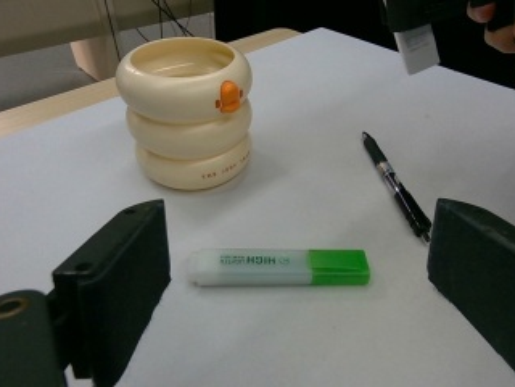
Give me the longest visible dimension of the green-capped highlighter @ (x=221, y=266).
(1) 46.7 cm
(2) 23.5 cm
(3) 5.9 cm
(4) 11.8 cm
4
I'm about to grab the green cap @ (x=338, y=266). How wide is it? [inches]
0.9 in.
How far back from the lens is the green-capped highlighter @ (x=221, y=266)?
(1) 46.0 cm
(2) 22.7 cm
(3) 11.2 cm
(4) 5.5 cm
2
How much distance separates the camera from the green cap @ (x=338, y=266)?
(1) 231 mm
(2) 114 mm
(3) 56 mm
1
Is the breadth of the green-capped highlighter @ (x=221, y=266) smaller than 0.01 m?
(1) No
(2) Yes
1
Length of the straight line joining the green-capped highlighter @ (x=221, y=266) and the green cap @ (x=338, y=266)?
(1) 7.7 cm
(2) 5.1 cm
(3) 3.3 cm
1
